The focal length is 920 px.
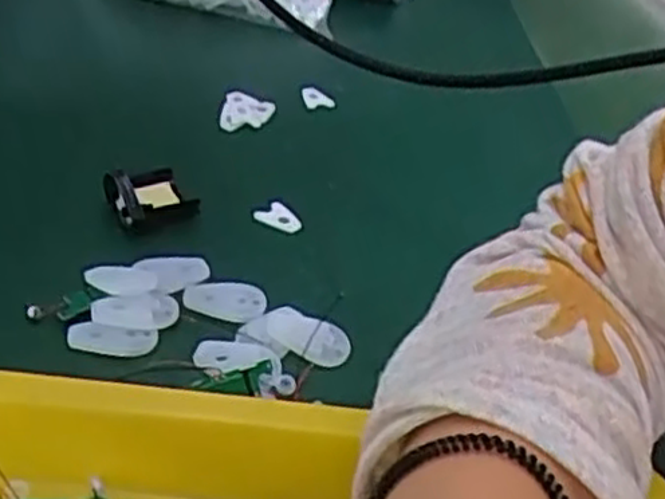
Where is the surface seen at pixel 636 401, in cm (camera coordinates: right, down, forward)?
(9.1, 4.6, 27.9)

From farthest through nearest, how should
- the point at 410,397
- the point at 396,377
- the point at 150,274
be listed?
1. the point at 150,274
2. the point at 396,377
3. the point at 410,397

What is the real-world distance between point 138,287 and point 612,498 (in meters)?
0.217

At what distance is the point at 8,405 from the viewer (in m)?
0.304

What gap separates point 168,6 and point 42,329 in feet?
1.274

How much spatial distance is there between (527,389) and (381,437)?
0.146 ft

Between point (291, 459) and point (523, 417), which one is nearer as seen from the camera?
point (523, 417)

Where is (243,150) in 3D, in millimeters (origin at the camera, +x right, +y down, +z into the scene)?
(-51, -56, 521)

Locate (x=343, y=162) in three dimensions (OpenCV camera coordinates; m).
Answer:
(0.007, -0.052, 0.550)

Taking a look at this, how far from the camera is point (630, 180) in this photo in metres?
0.304

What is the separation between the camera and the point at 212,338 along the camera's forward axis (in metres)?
0.380

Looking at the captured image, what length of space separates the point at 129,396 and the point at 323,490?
2.93 inches

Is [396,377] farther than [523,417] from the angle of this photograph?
Yes

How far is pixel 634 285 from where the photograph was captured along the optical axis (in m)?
0.300

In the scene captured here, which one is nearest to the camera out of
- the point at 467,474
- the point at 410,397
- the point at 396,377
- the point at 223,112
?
the point at 467,474

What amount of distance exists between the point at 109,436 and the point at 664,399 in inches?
7.30

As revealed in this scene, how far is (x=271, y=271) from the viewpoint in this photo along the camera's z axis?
43.6 cm

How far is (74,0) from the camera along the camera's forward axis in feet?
2.150

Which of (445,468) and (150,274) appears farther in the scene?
(150,274)

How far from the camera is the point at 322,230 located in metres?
0.529

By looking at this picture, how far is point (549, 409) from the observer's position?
251 millimetres

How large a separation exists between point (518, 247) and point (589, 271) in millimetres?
28

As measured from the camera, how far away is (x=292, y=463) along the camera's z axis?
0.314 m
